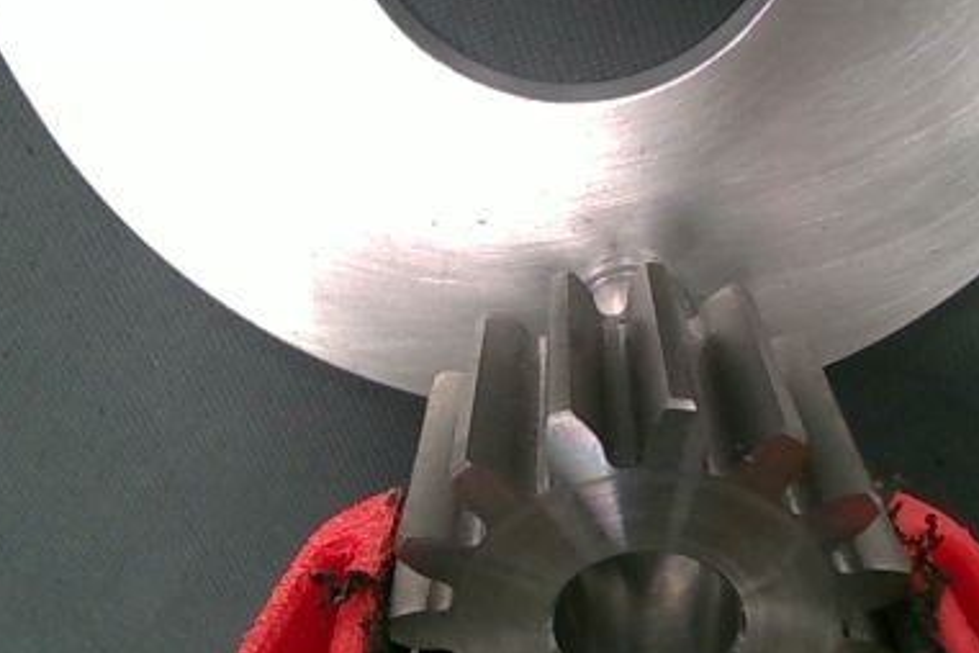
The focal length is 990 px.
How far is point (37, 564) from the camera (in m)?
0.154
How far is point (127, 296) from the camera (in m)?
0.132
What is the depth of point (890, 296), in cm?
12.0
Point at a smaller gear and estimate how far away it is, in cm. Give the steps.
Pixel: (651, 548)
Edge pixels: (405, 642), (849, 440)
Apparent size = √((849 − 405)² + (642 − 440)²) = 488 px
Real size ≈ 4.0 cm
Depth = focal length × real size ÷ apparent size = 990 × 4.0 ÷ 488 = 8.1 cm
